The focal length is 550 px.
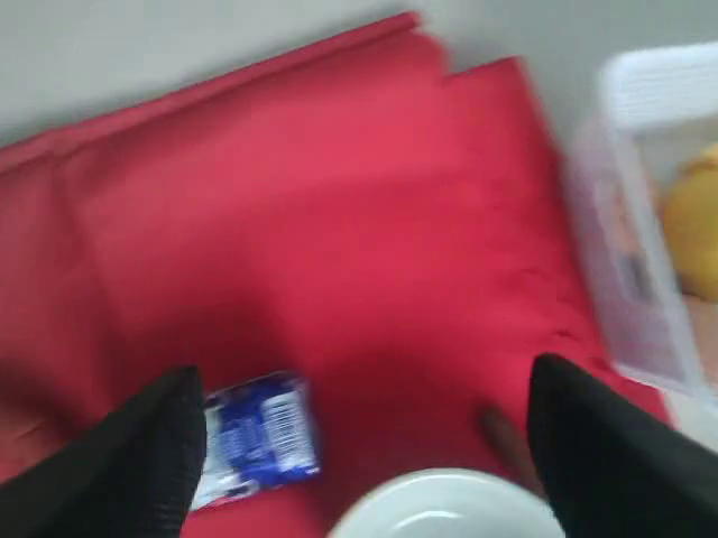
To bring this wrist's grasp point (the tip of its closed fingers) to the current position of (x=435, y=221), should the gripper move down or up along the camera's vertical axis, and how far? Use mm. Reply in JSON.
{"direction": "up", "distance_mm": 48}

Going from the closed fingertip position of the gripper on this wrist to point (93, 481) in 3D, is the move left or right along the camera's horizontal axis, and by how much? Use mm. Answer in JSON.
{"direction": "left", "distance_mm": 34}

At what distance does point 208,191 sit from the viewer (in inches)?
12.24

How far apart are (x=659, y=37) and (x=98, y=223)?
34.0 centimetres

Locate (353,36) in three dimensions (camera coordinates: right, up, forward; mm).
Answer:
(-2, 125, 328)

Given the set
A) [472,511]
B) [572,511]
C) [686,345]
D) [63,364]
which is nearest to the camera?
[572,511]

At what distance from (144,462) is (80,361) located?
0.247 metres

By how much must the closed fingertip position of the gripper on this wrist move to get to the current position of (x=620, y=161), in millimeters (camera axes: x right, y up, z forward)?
(107, 69, 108)

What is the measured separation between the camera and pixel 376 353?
295 millimetres

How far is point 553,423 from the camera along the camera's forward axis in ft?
0.317

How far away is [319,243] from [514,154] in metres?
0.120

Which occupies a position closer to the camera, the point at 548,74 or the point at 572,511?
the point at 572,511

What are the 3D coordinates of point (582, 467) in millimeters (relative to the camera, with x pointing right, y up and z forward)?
(30, -30, 75)

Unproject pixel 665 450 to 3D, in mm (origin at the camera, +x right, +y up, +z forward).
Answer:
(41, -27, 74)

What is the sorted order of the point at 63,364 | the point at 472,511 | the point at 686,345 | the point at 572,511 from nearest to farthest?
the point at 572,511, the point at 686,345, the point at 472,511, the point at 63,364

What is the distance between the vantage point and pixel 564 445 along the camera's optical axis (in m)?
0.081

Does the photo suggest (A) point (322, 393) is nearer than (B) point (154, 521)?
No

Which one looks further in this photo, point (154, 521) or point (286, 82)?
point (286, 82)

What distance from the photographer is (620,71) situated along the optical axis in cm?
23.0

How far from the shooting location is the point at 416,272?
0.302 metres

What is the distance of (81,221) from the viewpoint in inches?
12.09

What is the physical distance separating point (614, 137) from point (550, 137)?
0.083 metres

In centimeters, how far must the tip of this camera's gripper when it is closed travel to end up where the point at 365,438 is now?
17.9

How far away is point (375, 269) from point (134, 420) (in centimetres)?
22.2

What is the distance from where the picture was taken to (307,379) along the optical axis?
293mm

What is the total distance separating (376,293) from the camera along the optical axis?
0.300m

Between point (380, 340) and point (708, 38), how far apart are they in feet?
0.859
